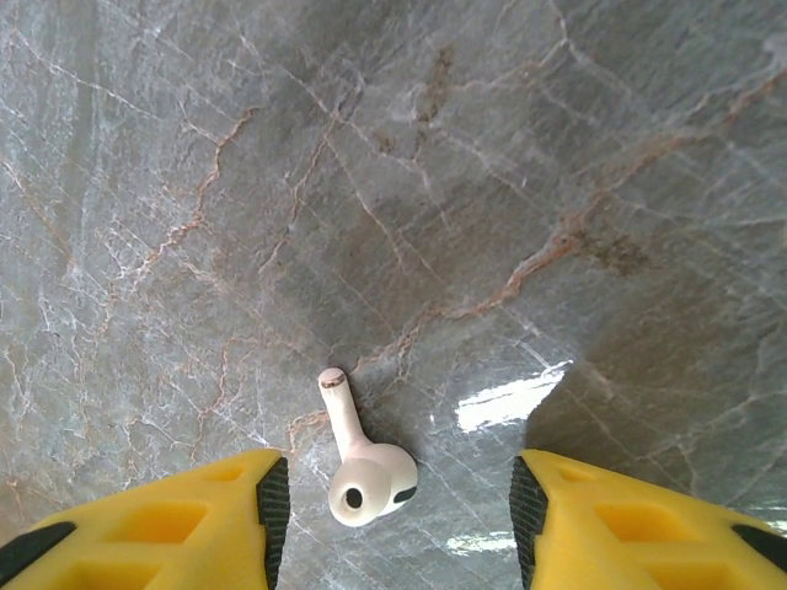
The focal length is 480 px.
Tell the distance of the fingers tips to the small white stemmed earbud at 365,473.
0.9 cm.

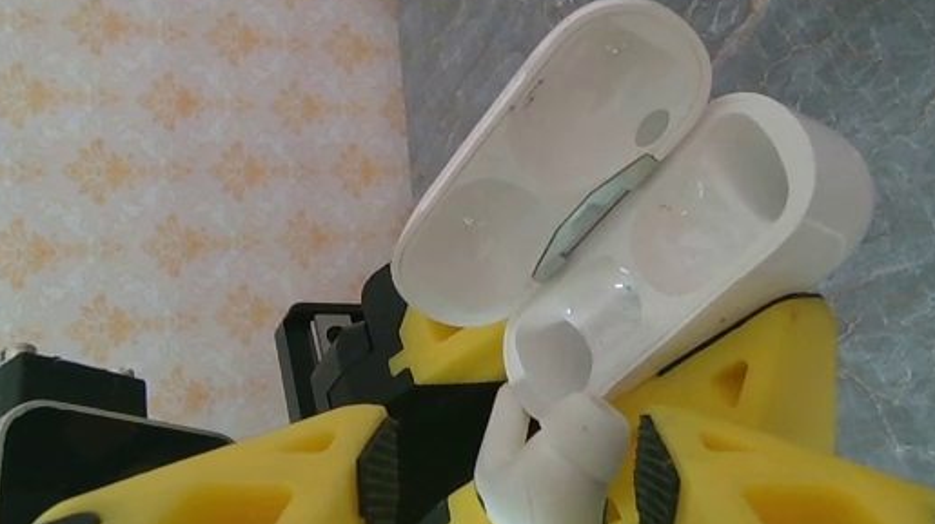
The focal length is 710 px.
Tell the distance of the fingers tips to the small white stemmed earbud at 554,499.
0.9 cm.

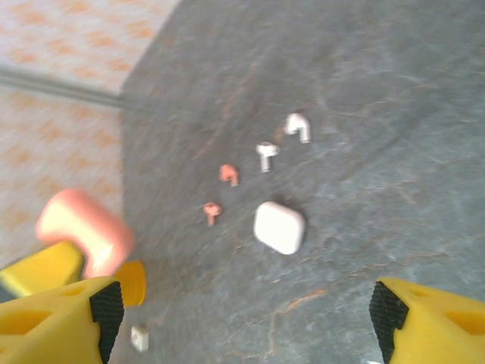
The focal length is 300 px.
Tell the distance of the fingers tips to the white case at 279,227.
20.6 cm.

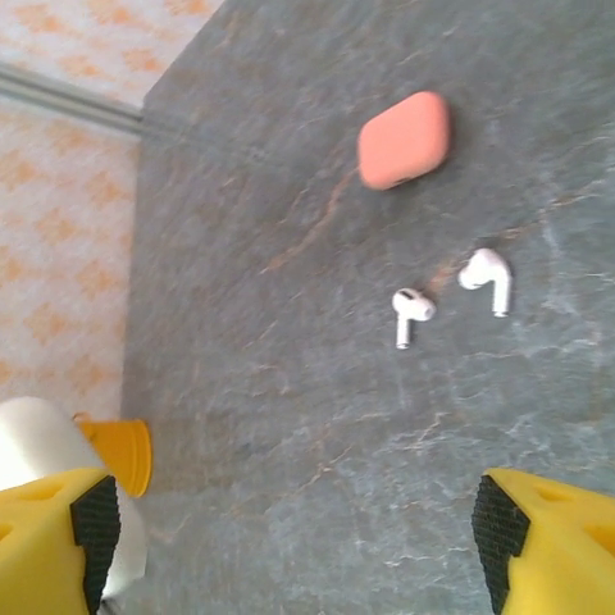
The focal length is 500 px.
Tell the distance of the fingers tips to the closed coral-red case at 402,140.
22.9 cm.

